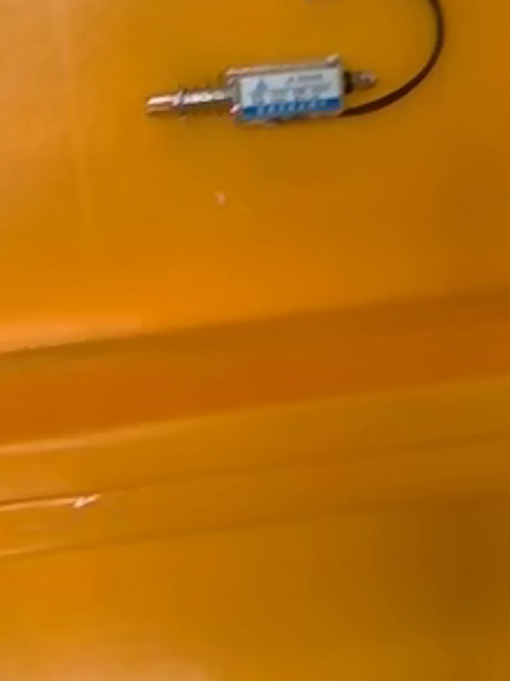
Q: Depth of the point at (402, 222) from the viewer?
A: about 26.8 centimeters
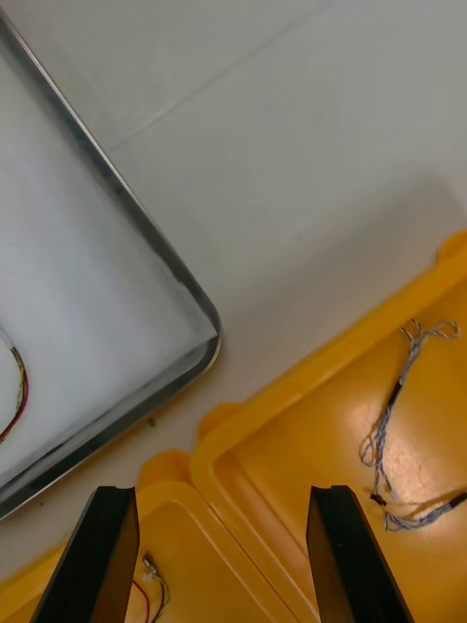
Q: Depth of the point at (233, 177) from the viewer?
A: about 30.3 centimeters
